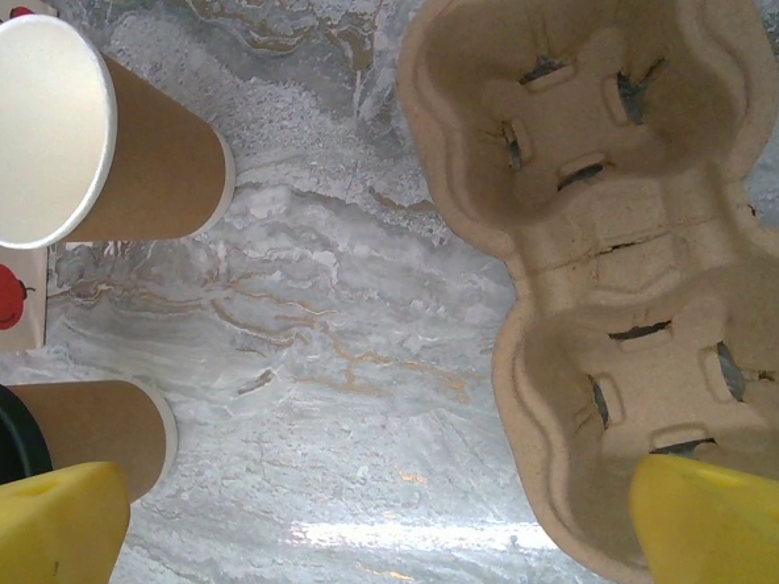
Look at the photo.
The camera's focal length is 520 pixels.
- In a photo editor, should I drag the brown paper cup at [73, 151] right or left to bring it horizontally closer to the tan pulp cup carrier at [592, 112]?
= right
- If the brown paper cup and the tan pulp cup carrier were swept leftward together in the camera's view, which of the brown paper cup or the tan pulp cup carrier would be at the back, liable to be bumped from behind?
= the tan pulp cup carrier
